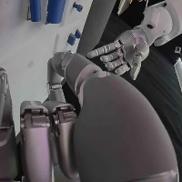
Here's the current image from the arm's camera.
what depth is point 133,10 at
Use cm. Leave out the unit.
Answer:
206.6
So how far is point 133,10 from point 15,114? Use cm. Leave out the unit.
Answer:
243.1
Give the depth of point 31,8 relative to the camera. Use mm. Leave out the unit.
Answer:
131
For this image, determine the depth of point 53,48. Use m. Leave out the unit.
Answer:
0.279
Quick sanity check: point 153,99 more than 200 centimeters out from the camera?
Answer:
no
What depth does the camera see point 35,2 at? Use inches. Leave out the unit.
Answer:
5.0
